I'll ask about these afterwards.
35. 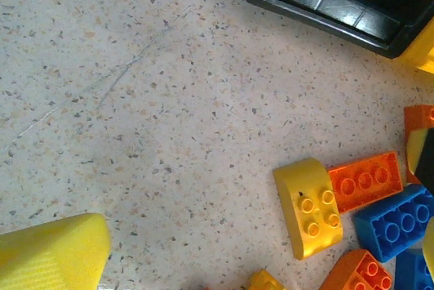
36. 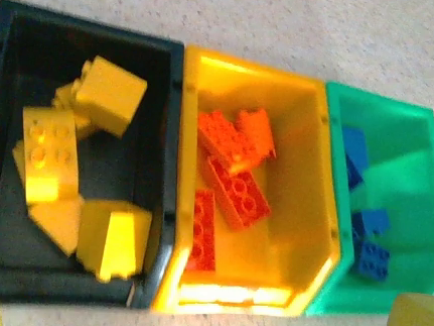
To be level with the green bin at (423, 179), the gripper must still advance 238 mm.
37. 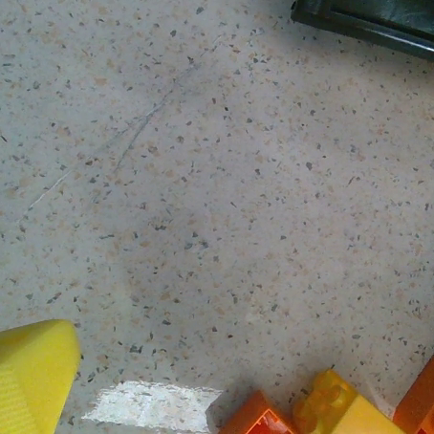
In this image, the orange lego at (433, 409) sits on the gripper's right.
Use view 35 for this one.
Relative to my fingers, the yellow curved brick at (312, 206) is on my right.
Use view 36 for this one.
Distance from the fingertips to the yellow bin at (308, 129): 245 mm.
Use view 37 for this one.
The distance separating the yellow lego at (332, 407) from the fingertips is 95 mm.
